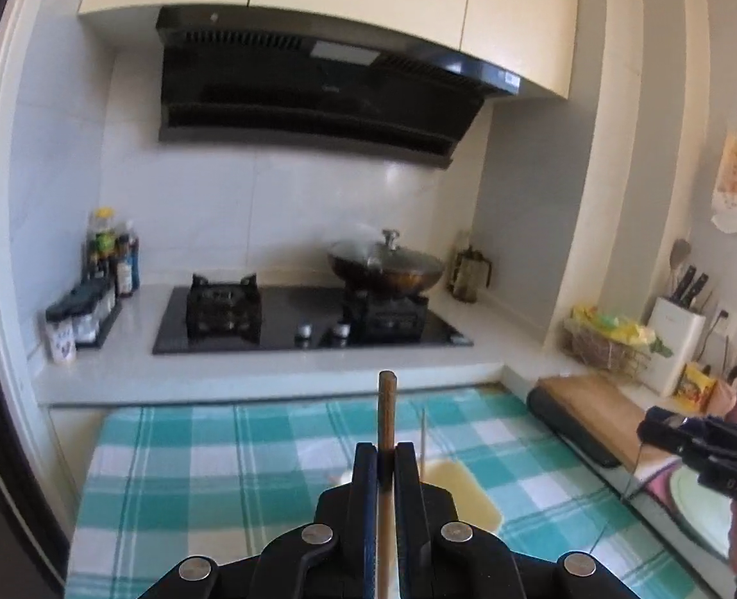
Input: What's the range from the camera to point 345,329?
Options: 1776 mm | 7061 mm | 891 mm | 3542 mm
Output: 891 mm
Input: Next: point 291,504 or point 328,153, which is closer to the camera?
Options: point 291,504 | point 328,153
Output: point 291,504
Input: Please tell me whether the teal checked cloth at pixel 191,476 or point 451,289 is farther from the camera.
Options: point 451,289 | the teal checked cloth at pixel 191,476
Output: point 451,289
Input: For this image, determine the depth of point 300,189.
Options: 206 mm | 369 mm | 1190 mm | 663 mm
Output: 1190 mm
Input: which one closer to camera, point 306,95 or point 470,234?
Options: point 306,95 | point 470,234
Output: point 306,95
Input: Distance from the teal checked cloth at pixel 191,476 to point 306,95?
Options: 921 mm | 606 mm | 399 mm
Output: 921 mm
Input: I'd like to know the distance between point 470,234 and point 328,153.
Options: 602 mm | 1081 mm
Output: 602 mm
